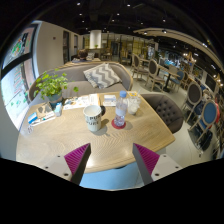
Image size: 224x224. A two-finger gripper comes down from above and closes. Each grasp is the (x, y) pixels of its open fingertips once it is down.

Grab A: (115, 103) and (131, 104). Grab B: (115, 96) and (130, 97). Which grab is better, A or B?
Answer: B

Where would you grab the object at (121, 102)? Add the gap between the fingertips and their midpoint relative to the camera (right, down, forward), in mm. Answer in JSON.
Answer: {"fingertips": [[115, 98], [130, 97]], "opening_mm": 70, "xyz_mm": [49, -63, 398]}

